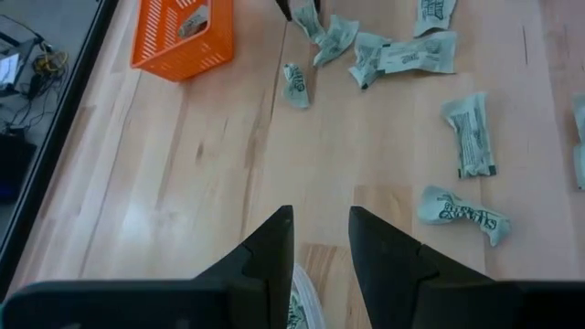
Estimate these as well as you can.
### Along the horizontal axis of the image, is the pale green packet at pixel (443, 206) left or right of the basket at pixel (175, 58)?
right

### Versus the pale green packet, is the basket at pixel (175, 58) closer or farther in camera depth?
farther

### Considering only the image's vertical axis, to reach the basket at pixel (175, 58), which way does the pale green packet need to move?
up

